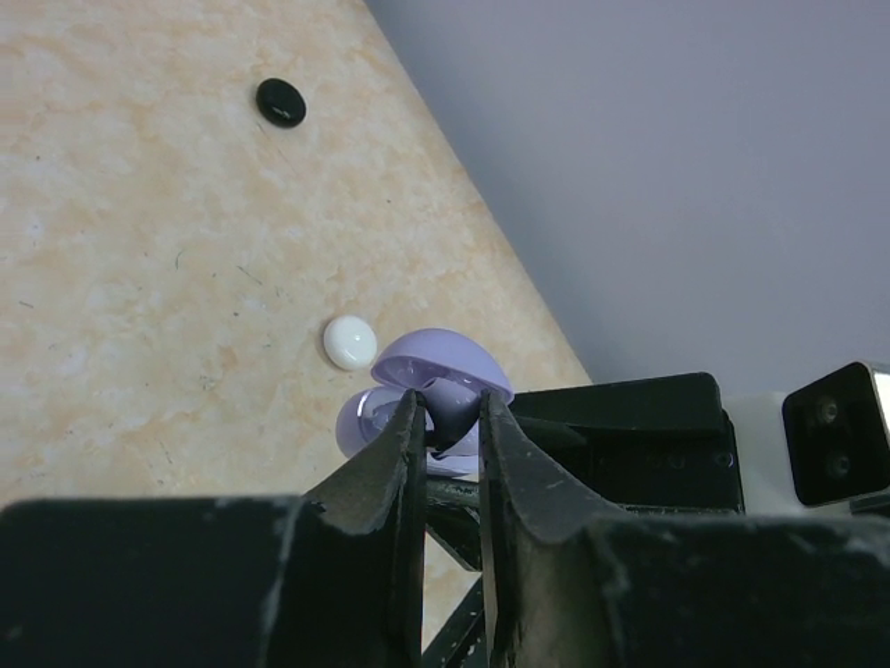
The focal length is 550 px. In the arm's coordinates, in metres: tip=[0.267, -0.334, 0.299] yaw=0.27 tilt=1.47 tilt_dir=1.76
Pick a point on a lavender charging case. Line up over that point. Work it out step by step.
Lavender charging case: at (437, 362)
Spot straight below the gripper: (455, 404)
Error right in the picture ≈ -0.005 m
Error up in the picture ≈ 0.013 m
Picture right, in the arm's axes = (cos(yaw), sin(yaw)) = (cos(0.27), sin(0.27)) = (0.964, 0.267)
Picture up, in the arm's axes = (-sin(yaw), cos(yaw)) = (-0.267, 0.964)
Move = error right · picture right + error up · picture up = -0.005 · (0.964, 0.267) + 0.013 · (-0.267, 0.964) = (-0.008, 0.011) m
Goal = tip + move = (0.267, -0.334) + (-0.008, 0.011) = (0.259, -0.323) m
Length of the move = √((-0.008)² + 0.011²) = 0.014 m
Lined up already (within 0.02 m)? 0.014 < 0.02, so yes
